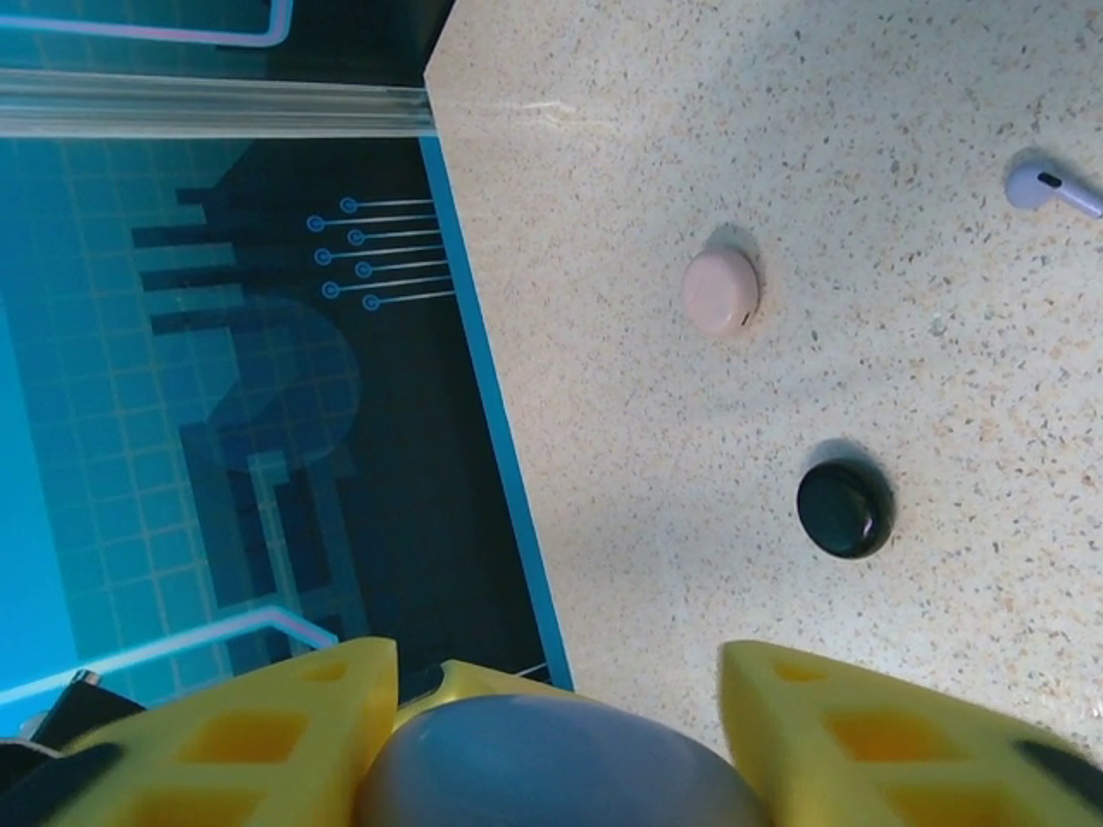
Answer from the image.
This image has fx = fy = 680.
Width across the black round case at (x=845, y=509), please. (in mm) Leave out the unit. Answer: 45
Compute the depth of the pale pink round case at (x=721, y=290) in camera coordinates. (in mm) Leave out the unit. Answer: 365
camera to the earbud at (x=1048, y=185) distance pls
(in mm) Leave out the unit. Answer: 228
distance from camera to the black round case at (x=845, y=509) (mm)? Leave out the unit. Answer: 319
